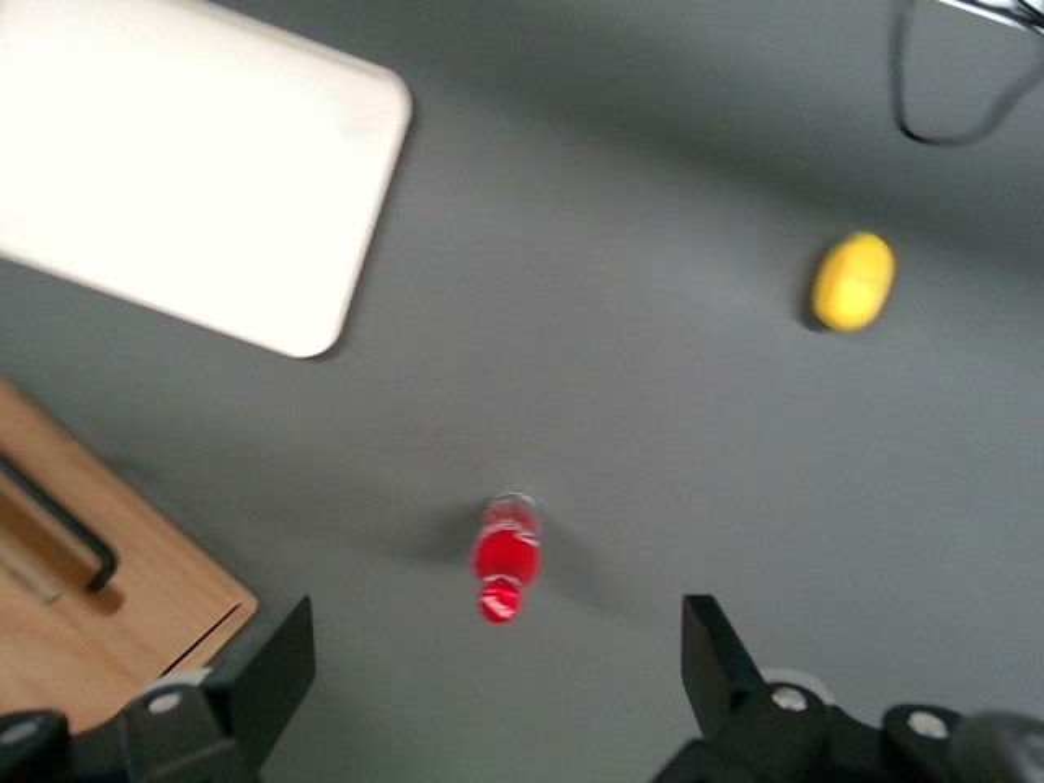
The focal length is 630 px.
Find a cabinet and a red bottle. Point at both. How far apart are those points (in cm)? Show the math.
Cabinet: at (116, 604), depth ≈ 48.8 cm
Red bottle: at (504, 561), depth ≈ 47.3 cm
Difference in the image plane ≈ 30.8 cm
Depth difference = 48.8 - 47.3 = 1.5 cm
Distance = sqrt(difference in the image plane^2 + depth difference^2) = sqrt(30.8^2 + 1.5^2) = 30.8 cm
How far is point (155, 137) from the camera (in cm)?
56.3
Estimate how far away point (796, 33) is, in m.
0.556
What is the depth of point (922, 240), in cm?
58.1
